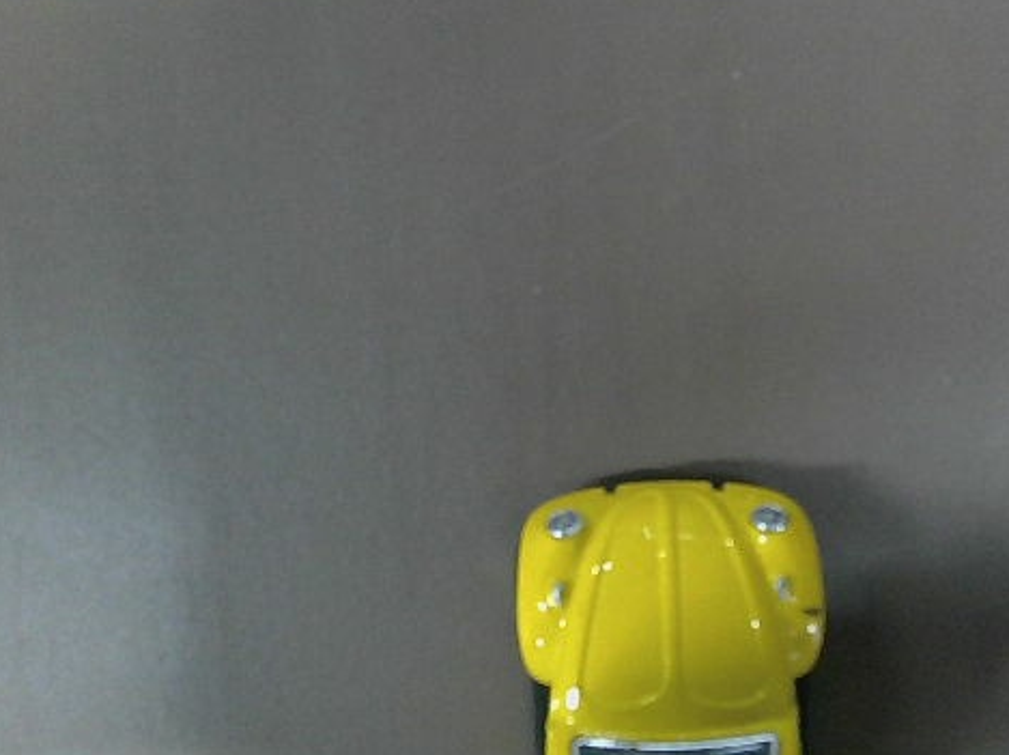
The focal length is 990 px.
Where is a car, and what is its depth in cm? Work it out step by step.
Position in the image: (672, 605)
Opposite edges: (545, 742), (799, 742)
Size in pixels = 799 - 545 = 254 px
True size: about 3.9 cm
Depth = focal length * true size / size in pixels = 990 * 3.9 / 254 = 15.2 cm
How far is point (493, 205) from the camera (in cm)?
16.7
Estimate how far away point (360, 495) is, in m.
0.174
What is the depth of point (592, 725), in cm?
15.1
